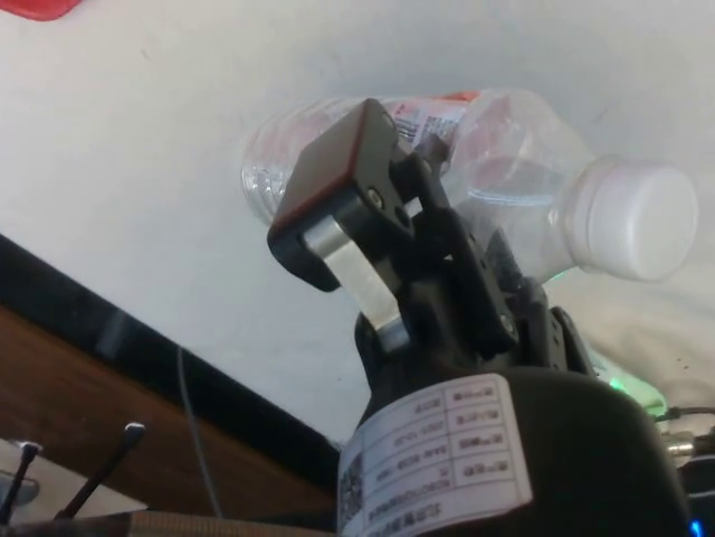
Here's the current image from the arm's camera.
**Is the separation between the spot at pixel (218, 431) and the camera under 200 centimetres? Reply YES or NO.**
YES

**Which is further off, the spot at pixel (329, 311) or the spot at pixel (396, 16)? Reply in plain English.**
Comparing the spot at pixel (396, 16) and the spot at pixel (329, 311), the more distant object is the spot at pixel (329, 311).

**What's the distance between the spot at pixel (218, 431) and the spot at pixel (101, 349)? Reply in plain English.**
Going straight from the spot at pixel (218, 431) to the spot at pixel (101, 349) covers 23.8 centimetres.

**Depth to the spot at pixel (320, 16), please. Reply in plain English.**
The distance from the camera to the spot at pixel (320, 16) is 44.2 centimetres.

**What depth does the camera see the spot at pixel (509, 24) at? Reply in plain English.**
From the lens, the spot at pixel (509, 24) is about 43.2 centimetres away.

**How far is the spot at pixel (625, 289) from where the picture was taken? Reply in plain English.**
The depth of the spot at pixel (625, 289) is 61.6 centimetres.

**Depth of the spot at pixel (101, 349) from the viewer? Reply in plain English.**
The z-distance from the camera to the spot at pixel (101, 349) is 91.3 centimetres.

